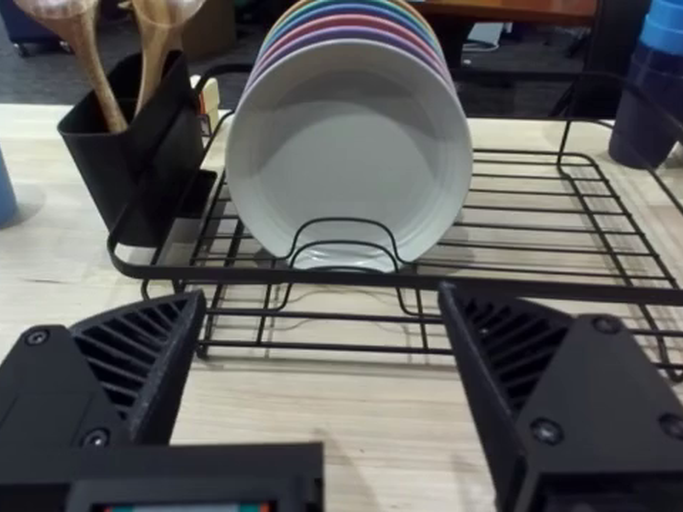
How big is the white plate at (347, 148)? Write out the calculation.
True size ≈ 17.2 cm
Edge pixels: (228, 146), (471, 152)
Apparent size = √((471 - 228)² + (152 - 146)²) = 243 px
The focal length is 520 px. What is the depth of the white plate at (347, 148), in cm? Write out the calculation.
Depth = focal length × true size / apparent size = 520 × 17.2 / 243 = 36.8 cm
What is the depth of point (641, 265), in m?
0.423
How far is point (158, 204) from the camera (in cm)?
38.4
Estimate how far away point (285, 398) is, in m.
0.333
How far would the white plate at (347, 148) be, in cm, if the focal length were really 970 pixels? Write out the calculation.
Depth = focal length × true size / apparent size = 970 × 17.2 / 243 = 68.7 cm
